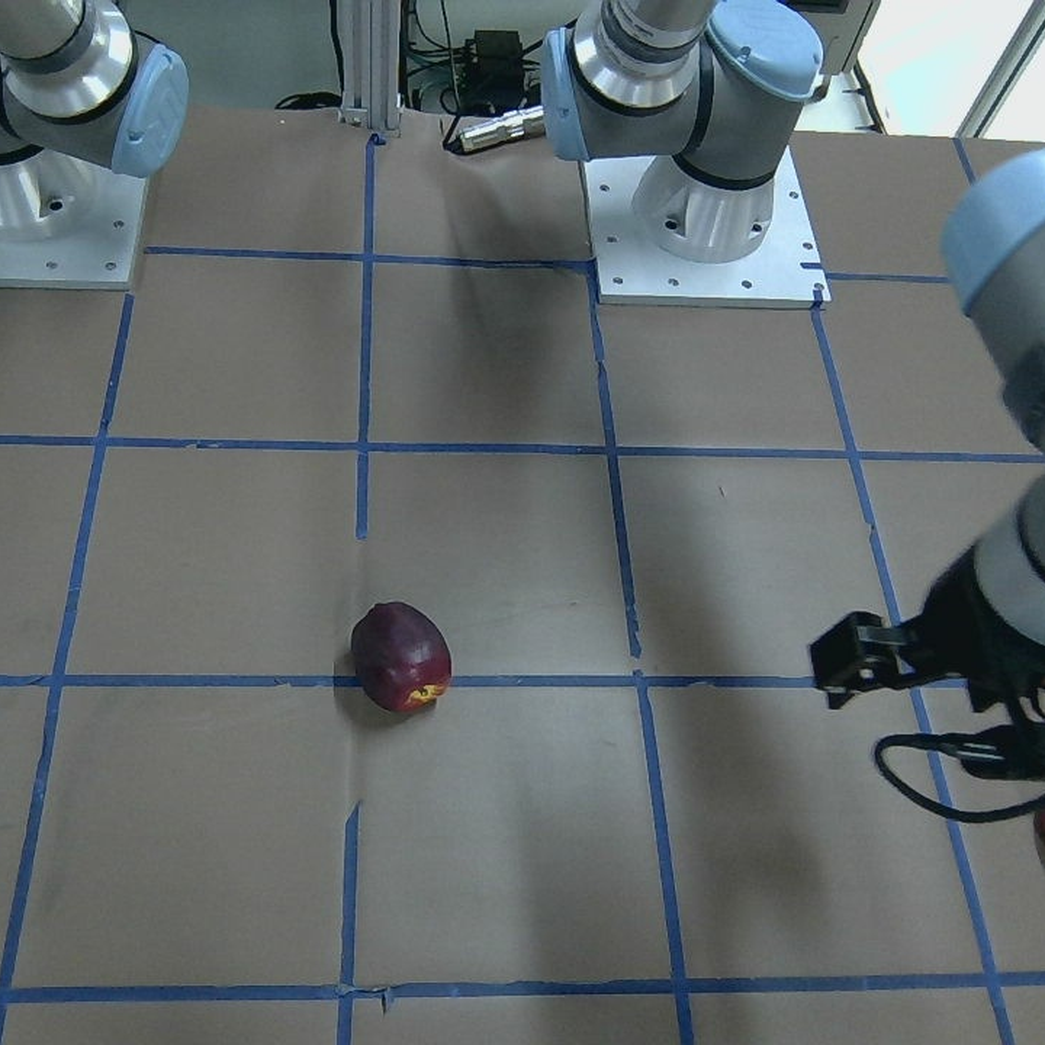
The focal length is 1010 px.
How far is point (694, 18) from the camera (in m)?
0.795
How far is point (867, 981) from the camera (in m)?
0.751
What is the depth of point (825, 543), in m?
0.941
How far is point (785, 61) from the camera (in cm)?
91.7
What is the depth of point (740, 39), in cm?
92.0
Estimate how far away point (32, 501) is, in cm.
92.6
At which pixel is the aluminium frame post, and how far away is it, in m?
(372, 28), 1.088 m
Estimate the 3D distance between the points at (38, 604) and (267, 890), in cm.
31.8
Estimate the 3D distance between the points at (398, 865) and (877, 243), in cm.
87.1
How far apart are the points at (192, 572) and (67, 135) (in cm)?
40.2
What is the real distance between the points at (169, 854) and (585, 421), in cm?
54.5
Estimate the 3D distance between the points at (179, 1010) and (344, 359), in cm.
60.5
